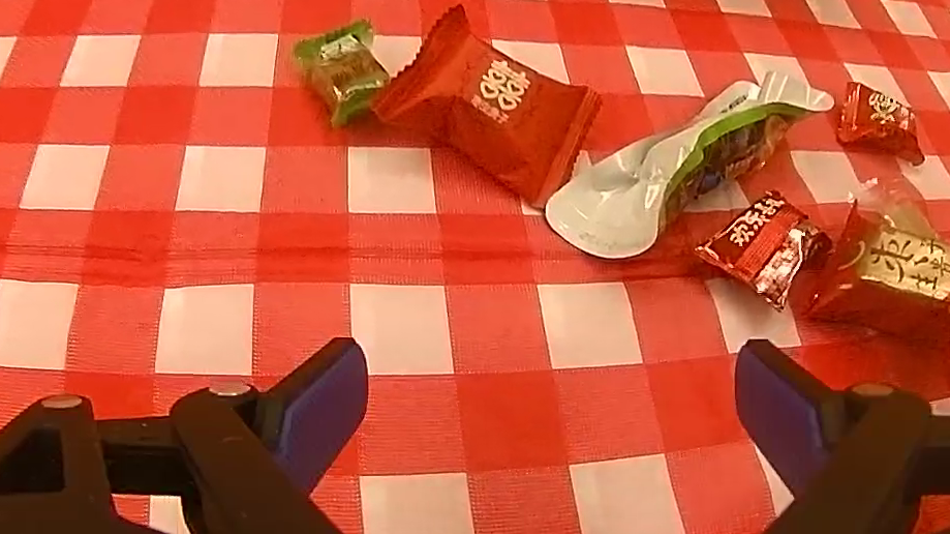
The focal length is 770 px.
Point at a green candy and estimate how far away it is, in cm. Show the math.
Location: (341, 63)
Edge pixels: (312, 86), (380, 62)
Size in the image = sqrt((380 - 312)^2 + (86 - 62)^2) = 72 px
Actual size: about 2.5 cm
Depth = focal length * actual size / size in the image = 770 * 2.5 / 72 = 26.7 cm
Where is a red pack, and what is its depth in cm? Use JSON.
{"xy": [491, 99], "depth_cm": 24.1}
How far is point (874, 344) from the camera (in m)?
0.239
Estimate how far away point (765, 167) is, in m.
0.283
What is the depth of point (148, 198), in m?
0.218
